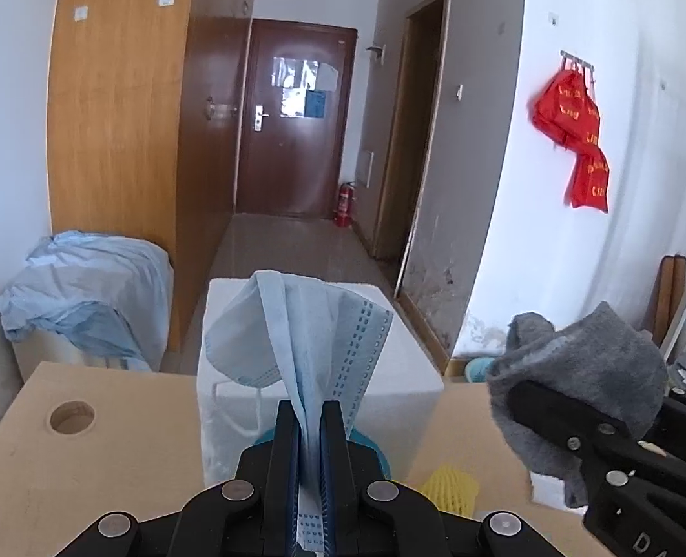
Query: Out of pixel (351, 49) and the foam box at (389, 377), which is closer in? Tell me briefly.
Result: The foam box at (389, 377) sits closer.
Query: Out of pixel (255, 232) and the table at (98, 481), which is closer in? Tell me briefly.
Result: The table at (98, 481) sits closer.
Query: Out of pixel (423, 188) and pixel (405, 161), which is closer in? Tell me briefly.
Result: Pixel (423, 188) sits closer.
